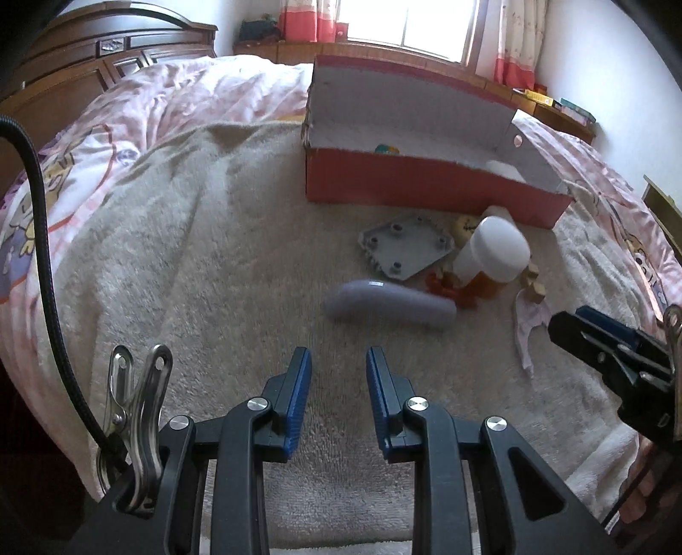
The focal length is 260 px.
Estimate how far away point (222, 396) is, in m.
0.115
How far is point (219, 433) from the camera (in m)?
0.067
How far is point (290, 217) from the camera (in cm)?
18.4
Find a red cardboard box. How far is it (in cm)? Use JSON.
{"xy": [425, 192], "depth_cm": 18.7}
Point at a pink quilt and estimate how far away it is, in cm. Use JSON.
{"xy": [171, 94], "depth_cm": 37.6}
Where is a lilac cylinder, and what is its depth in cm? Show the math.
Pixel: (388, 303)
Edge pixels: (327, 297), (456, 309)
Size in pixels = √((456 − 327)² + (309 − 297)²) = 130 px
True size ≈ 7.3 cm
Distance = focal length × true size / size in pixels = 260 × 7.3 / 130 = 14.6 cm
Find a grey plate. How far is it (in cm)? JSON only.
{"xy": [405, 247], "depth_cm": 17.3}
